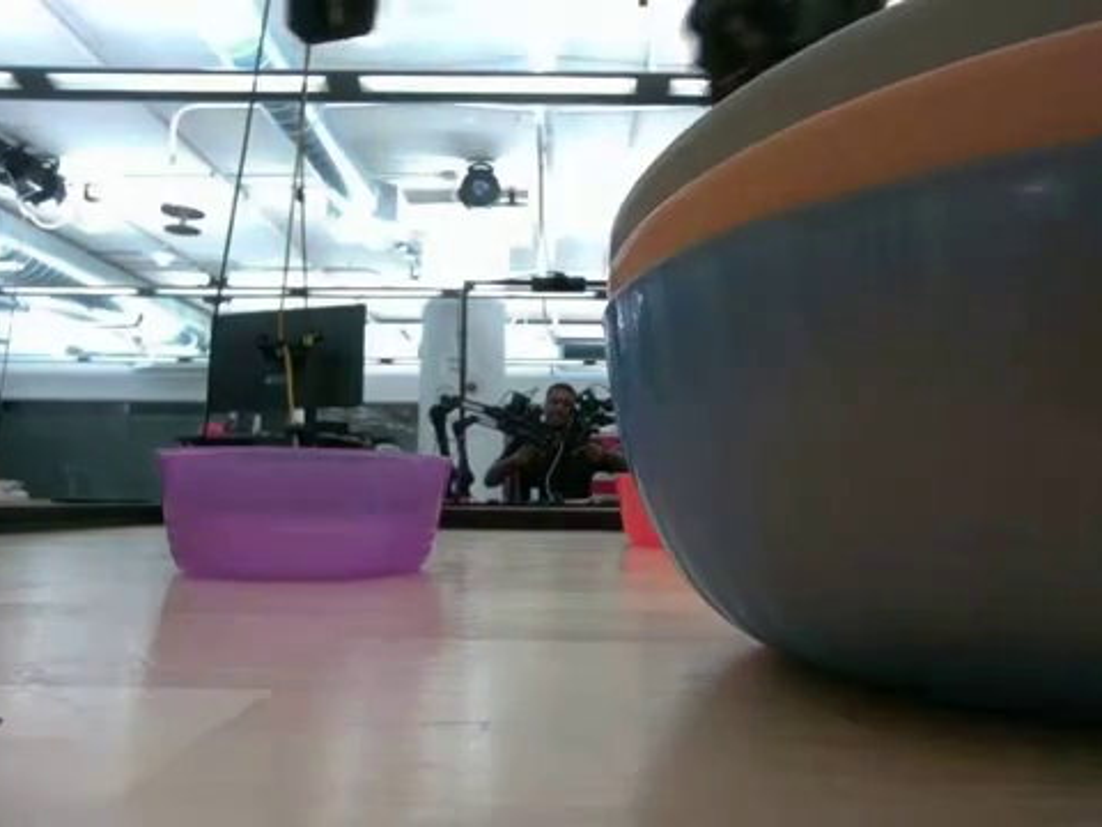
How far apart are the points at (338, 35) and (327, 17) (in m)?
0.013
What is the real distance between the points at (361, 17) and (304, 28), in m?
0.055
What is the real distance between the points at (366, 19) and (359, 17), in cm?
0.8
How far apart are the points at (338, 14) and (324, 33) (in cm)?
1.6
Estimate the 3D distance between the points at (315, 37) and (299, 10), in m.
0.021
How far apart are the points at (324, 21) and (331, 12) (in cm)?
1.0
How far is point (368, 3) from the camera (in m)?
0.517
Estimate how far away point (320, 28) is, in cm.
50.7
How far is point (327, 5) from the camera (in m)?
0.502
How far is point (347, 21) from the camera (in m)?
0.523
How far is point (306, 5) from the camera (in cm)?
47.7
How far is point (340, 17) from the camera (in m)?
0.510
